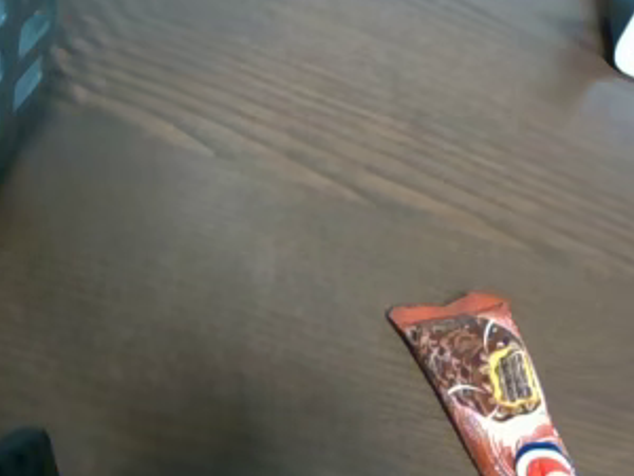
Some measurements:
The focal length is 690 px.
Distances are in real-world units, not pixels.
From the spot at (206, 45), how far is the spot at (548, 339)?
22.5 cm.

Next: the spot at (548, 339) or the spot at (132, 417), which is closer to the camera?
The spot at (132, 417).

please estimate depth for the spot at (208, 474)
22.6 cm.

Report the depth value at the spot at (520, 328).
30.0 cm.

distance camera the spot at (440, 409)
26.3 cm.

